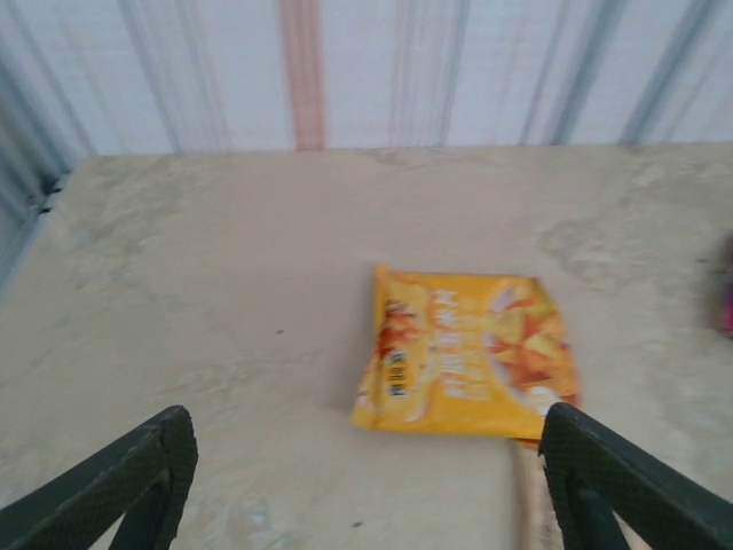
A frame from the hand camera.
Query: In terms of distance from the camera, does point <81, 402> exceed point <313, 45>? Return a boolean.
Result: False
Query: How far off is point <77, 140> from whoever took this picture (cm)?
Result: 45.3
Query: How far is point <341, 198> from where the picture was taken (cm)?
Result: 43.0
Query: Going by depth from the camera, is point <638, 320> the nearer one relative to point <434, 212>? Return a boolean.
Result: True
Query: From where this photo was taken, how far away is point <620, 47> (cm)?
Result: 40.8
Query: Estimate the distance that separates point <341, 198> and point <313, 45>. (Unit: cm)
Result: 13.8
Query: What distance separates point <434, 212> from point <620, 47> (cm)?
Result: 22.9
